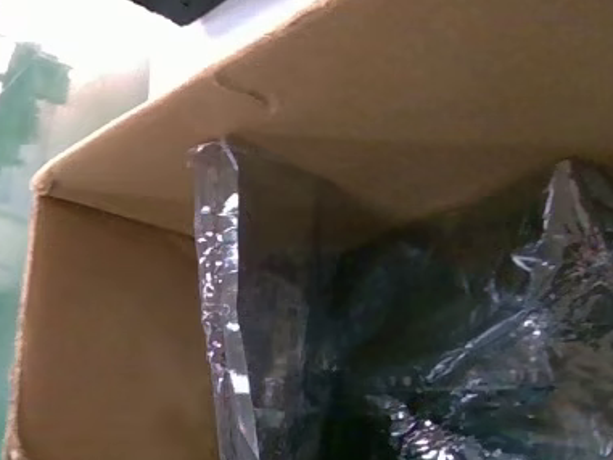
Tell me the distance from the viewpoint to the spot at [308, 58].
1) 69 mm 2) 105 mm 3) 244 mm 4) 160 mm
4
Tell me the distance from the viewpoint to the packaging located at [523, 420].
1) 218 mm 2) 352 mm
1
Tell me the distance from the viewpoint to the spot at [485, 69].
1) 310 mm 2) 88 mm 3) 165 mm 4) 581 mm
3
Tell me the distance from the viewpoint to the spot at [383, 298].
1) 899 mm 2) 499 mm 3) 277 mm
3
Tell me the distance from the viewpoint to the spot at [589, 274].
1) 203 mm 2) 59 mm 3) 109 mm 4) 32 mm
1
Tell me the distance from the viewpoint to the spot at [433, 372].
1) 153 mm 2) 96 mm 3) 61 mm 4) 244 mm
4
